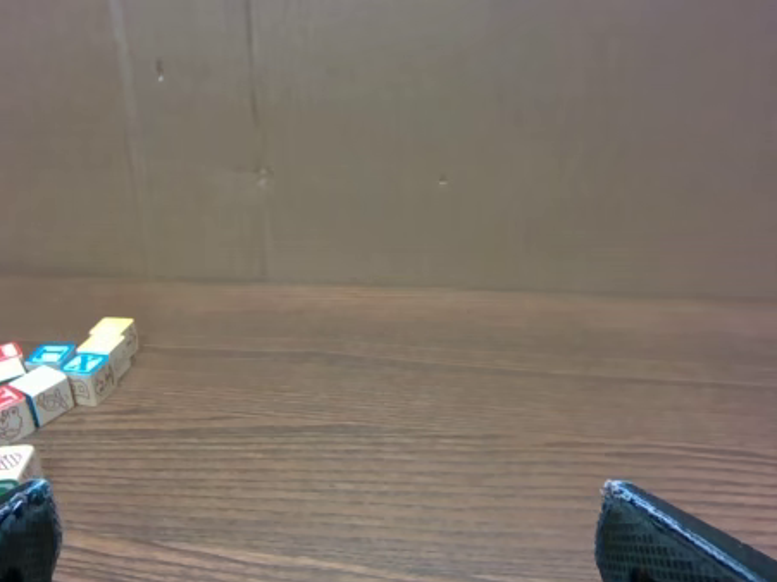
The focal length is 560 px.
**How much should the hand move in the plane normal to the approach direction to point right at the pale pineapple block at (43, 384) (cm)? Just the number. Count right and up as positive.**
-21.1, -15.4

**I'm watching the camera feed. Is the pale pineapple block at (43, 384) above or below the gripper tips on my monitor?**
above

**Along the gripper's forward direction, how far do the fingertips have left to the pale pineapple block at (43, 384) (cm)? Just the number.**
28.1

